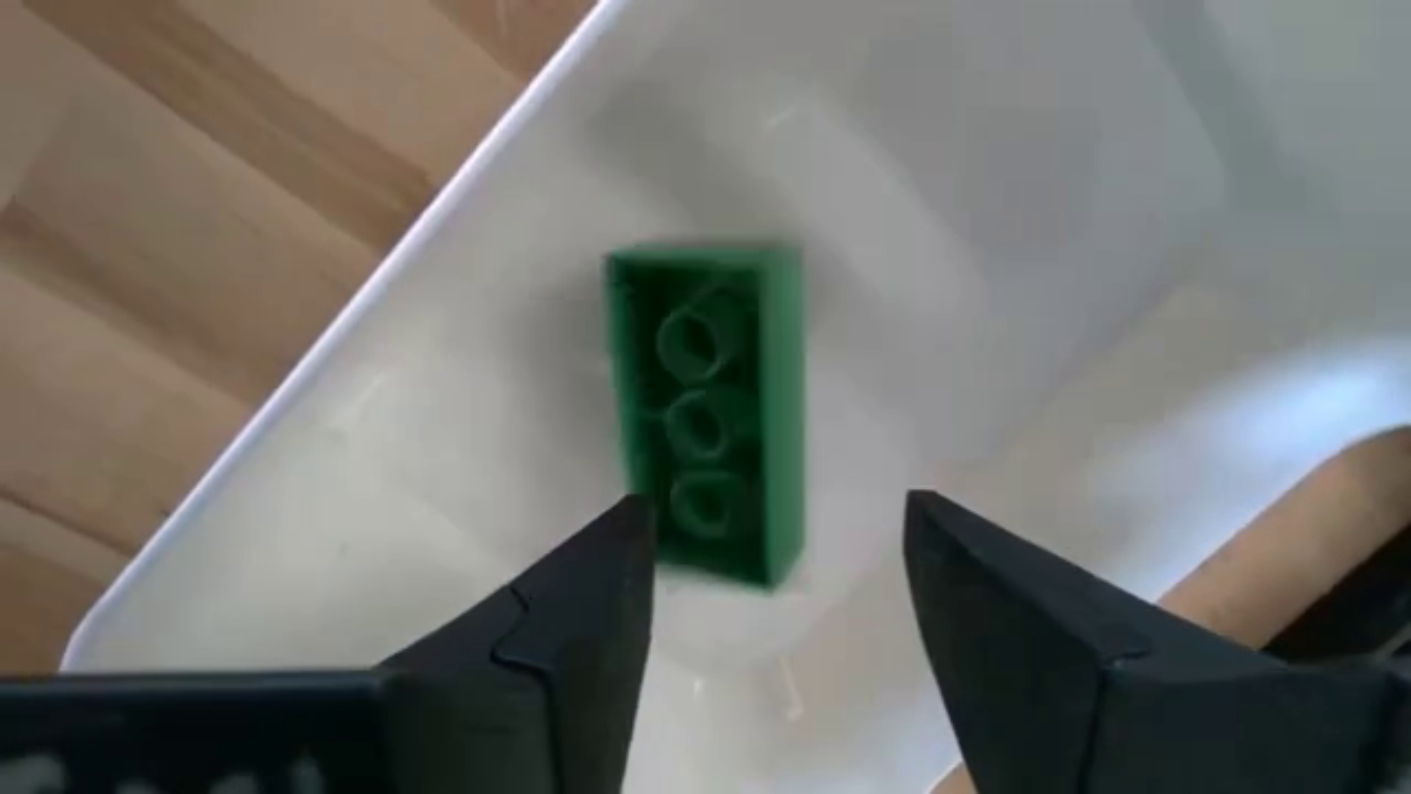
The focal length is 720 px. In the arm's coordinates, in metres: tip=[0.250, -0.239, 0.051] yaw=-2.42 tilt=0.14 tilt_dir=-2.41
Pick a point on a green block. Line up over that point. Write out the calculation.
Green block: at (697, 400)
Spot straight below the gripper: (729, 386)
Offset right in the picture ≈ -0.011 m
Offset up in the picture ≈ 0.009 m
Picture right, in the arm's axes = (cos(yaw), sin(yaw)) = (cos(-2.42), sin(-2.42)) = (-0.751, -0.661)
Picture up, in the arm's axes = (-sin(yaw), cos(yaw)) = (0.661, -0.751)
Move = offset right * picture right + offset up * picture up = -0.011 * (-0.751, -0.661) + 0.009 * (0.661, -0.751) = (0.014, 0.001) m
New position = tip + move = (0.250, -0.239) + (0.014, 0.001) = (0.264, -0.238) m
Length of the move = sqrt(0.014^2 + 0.001^2) = 0.014 m
Already lined up (within 0.02 m)? 0.014 < 0.02, so yes
